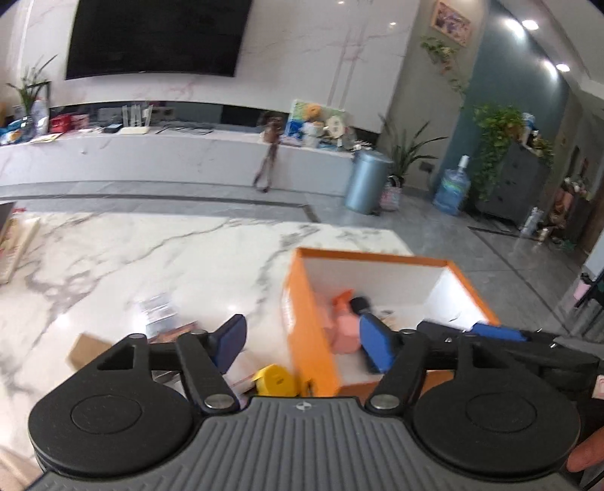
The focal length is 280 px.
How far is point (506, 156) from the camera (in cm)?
217.3
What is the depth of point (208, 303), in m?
0.425
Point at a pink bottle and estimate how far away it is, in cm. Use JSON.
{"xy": [347, 342], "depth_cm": 38.3}
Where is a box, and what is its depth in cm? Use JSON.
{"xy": [420, 289], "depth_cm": 50.2}
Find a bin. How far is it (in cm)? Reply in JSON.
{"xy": [372, 166], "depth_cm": 175.0}
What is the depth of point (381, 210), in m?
1.999
